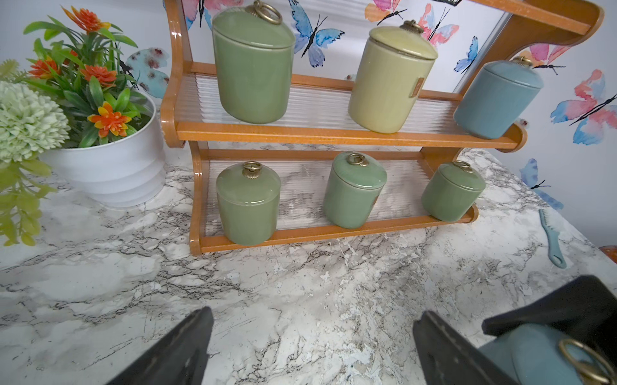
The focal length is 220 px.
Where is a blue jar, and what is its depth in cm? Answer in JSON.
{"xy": [506, 84], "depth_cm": 27.4}
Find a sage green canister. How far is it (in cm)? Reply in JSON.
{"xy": [254, 39], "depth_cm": 17.8}
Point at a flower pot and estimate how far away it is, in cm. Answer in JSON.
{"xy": [116, 171], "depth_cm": 25.2}
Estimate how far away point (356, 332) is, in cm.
27.3
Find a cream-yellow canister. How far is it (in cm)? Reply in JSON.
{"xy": [399, 56], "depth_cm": 21.5}
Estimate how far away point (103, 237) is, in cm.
28.1
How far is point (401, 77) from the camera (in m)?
0.226
